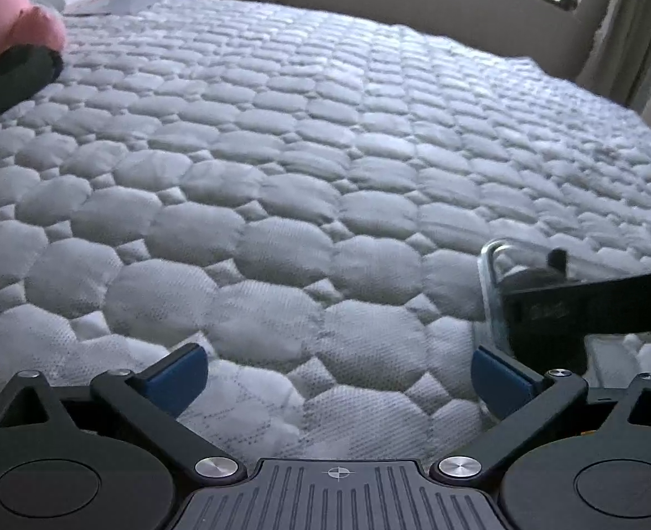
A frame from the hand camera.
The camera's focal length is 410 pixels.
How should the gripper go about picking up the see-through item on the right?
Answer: Move right to bring it between the fingers, then close gently on its edges so it doesn't crack or slip.
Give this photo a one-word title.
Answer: Quilting
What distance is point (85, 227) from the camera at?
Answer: About 28.8 cm.
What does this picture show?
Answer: A two-fingered gripper with dark blue pads is held over a pale quilted surface, with a clear, rounded-edged item and a black object at the right and something pink and black in the top left corner.
